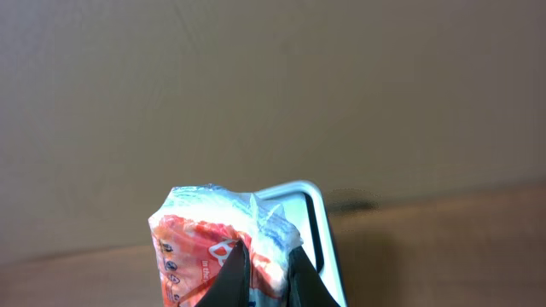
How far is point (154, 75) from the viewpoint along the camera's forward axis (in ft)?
0.910

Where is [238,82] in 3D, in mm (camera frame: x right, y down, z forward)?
(-31, -68, 268)

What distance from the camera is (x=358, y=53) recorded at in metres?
0.236

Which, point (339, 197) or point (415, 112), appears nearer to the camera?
point (415, 112)

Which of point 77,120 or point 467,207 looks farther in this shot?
point 77,120

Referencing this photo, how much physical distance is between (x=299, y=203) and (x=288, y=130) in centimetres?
7.8

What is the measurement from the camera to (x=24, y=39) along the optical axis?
277 mm

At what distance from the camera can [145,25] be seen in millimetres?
251

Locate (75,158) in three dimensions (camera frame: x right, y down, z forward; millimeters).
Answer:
(-257, 7, 362)

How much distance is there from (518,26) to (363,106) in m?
0.123

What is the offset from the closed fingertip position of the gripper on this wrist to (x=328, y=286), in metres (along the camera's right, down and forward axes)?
(0.042, 0.061, 0.104)

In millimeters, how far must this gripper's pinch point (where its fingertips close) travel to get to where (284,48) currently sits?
196

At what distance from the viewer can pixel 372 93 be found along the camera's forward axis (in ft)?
0.828

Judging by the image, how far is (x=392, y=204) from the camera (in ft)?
1.046

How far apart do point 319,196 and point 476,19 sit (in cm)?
18.5

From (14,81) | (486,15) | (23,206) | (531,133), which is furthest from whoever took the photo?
(23,206)

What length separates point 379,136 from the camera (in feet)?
0.904

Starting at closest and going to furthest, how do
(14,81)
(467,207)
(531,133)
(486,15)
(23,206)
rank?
(486,15) → (531,133) → (467,207) → (14,81) → (23,206)

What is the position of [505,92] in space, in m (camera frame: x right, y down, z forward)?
(0.201, -0.051, 0.233)

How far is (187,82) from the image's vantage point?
27.6 cm

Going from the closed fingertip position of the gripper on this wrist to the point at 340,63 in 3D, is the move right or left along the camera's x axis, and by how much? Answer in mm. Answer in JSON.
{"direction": "right", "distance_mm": 62}

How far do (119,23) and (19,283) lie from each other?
52.0cm

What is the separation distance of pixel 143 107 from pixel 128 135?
49 millimetres

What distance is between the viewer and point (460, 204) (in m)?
0.287

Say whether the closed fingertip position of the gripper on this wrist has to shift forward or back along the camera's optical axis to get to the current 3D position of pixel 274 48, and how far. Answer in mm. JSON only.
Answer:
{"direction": "forward", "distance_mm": 150}

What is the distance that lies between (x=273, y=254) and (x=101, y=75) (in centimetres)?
29.4
